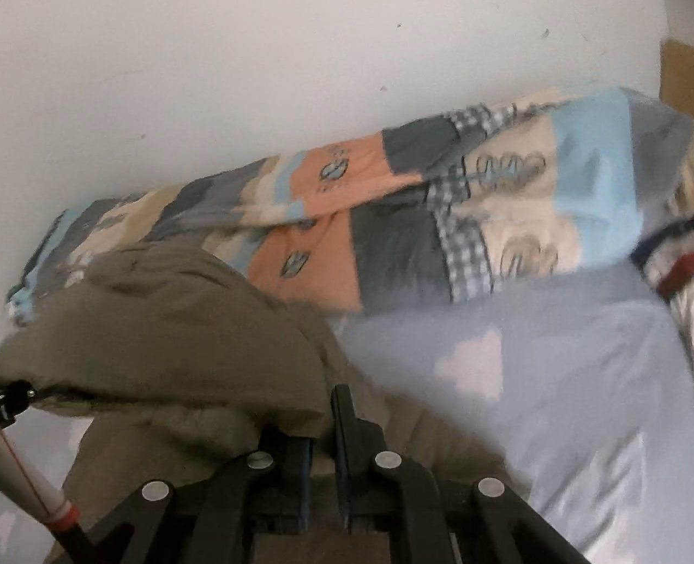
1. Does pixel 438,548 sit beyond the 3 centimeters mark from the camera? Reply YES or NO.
YES
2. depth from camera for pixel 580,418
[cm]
28.1
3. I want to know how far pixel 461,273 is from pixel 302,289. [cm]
21.3
